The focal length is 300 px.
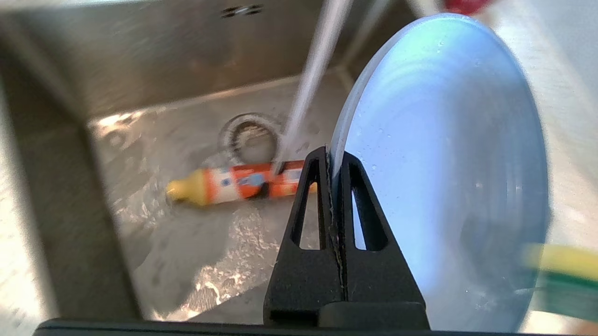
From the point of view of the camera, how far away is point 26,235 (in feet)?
0.718

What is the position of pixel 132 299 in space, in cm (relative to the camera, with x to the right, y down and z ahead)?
(-22.3, 17.1, 39.6)

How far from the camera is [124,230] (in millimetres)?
425

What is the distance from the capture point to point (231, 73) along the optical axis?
49.2cm

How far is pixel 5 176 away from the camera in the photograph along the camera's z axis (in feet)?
0.747

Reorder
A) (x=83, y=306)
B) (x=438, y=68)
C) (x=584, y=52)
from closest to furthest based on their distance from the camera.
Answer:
(x=438, y=68)
(x=83, y=306)
(x=584, y=52)

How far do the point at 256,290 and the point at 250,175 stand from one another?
172 mm

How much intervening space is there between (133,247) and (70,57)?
0.834ft

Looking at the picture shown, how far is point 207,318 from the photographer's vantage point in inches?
16.56

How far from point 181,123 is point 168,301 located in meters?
0.273

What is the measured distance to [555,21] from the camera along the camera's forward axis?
405mm

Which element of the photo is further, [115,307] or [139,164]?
[139,164]

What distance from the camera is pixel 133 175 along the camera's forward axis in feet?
1.481

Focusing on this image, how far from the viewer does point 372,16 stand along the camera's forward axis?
1.640 feet

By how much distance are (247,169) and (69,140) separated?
9.07 inches

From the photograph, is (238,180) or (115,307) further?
(238,180)

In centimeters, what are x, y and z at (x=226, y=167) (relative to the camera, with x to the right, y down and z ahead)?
(-12.2, -0.5, 50.0)

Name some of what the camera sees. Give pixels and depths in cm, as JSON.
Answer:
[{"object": "plate", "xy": [444, 163], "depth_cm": 20.1}, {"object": "orange detergent bottle", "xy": [233, 185], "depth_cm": 44.7}, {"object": "drain", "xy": [249, 137], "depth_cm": 52.6}]
